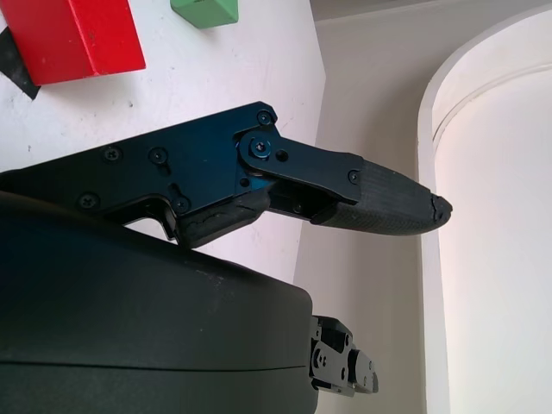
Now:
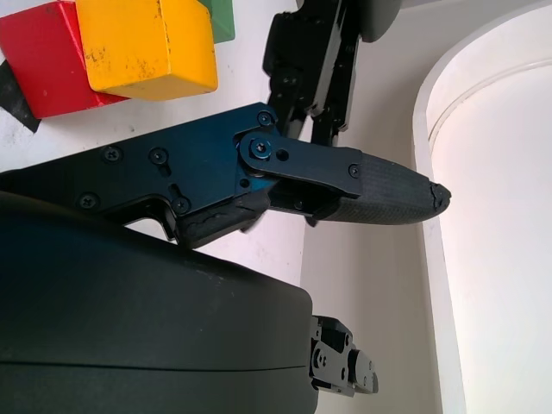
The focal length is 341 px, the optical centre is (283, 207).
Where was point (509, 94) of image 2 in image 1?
[518, 95]
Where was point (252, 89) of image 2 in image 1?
[256, 75]
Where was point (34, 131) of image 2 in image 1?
[32, 98]
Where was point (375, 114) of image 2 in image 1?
[382, 109]
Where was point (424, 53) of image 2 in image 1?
[436, 49]
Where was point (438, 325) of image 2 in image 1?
[427, 319]
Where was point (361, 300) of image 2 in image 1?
[355, 292]
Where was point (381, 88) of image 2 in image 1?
[390, 83]
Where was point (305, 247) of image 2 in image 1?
[303, 238]
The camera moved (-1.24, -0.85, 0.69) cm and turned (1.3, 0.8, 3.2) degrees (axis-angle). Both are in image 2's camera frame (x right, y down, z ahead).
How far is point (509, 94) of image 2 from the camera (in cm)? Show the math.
Same point in image 1: (518, 95)
Lens distortion: small
Without the rotation = (518, 95) rotated by (-1.3, -0.8, -3.2) degrees = (503, 92)
Shift in x = 503 − 509 = -6 px, too small to triangulate
Depth ≈ 95.6 cm
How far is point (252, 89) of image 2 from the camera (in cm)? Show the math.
Same point in image 1: (256, 75)
Lens distortion: small
Without the rotation = (256, 75) rotated by (-1.3, -0.8, -3.2) degrees = (244, 85)
Shift in x = 244 − 252 = -8 px, too small to triangulate
Depth ≈ 51.7 cm
